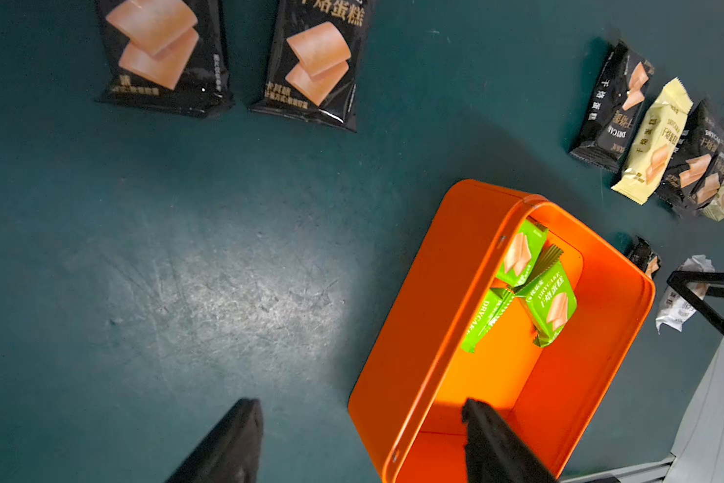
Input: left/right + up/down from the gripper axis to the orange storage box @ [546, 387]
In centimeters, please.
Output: 16.1 cm to the right, then 15.5 cm down.
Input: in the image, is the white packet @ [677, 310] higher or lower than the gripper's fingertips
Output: Higher.
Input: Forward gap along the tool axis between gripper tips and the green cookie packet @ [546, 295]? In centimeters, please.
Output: 14.9 cm.
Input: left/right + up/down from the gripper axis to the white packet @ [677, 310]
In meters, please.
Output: 0.324 m to the right, then 0.130 m down.
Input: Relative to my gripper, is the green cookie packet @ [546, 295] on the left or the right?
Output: Right.
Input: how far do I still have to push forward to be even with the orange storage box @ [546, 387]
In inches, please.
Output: 5.5 in.
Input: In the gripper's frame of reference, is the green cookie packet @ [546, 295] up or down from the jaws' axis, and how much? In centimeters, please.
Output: 6.9 cm down.
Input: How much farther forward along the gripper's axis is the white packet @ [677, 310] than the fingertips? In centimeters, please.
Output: 20.8 cm.
